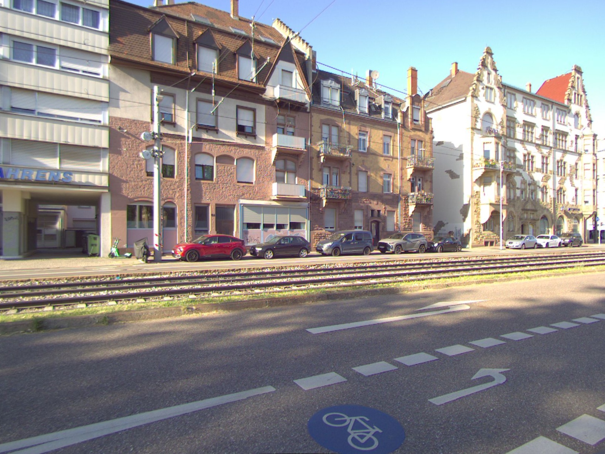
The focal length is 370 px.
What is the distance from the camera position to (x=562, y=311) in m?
6.91

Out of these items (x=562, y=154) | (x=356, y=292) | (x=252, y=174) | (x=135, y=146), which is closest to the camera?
(x=356, y=292)

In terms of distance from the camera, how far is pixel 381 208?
34.6 m

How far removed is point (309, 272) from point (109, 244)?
15175mm

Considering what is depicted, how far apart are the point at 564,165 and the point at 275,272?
55.2m

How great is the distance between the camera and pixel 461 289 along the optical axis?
908cm

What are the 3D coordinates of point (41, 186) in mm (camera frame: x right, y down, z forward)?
(-15417, -2301, 21966)

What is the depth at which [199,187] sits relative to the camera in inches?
1021

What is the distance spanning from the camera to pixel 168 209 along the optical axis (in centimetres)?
2546

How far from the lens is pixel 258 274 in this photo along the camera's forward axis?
1307 centimetres

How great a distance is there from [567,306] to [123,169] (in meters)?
23.6

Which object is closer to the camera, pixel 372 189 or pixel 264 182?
pixel 264 182

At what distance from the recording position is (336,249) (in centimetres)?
2609

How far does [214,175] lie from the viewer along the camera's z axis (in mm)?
26533

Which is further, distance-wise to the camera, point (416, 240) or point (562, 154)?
point (562, 154)

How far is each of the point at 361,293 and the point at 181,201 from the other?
19743 mm

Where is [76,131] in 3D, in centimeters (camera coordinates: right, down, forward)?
(-1340, -543, 2210)

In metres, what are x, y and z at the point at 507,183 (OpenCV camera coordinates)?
(24.92, -5.06, 45.39)

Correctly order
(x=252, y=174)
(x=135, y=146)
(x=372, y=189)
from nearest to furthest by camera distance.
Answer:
1. (x=135, y=146)
2. (x=252, y=174)
3. (x=372, y=189)

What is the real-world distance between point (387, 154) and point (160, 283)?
1116 inches

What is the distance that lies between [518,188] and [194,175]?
40799 mm

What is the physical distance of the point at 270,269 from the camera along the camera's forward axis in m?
14.9

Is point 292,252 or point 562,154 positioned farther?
point 562,154
